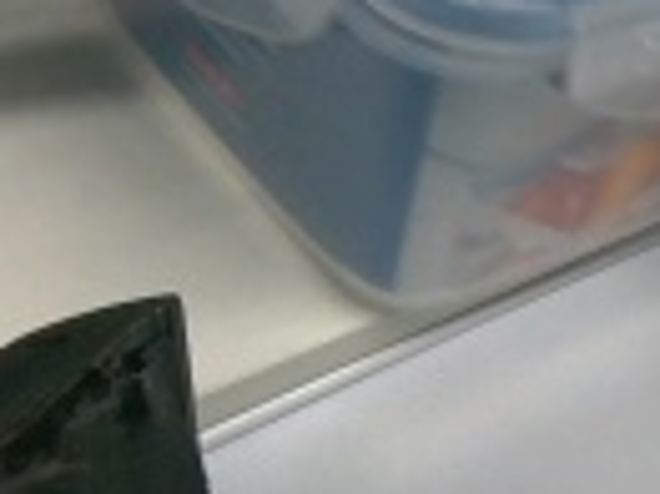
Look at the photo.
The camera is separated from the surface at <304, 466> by 0.189 m.
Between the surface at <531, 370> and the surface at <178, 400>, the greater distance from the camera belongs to the surface at <531, 370>.
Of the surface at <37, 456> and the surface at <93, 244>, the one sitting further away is the surface at <93, 244>.
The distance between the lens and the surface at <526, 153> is 0.180 m.
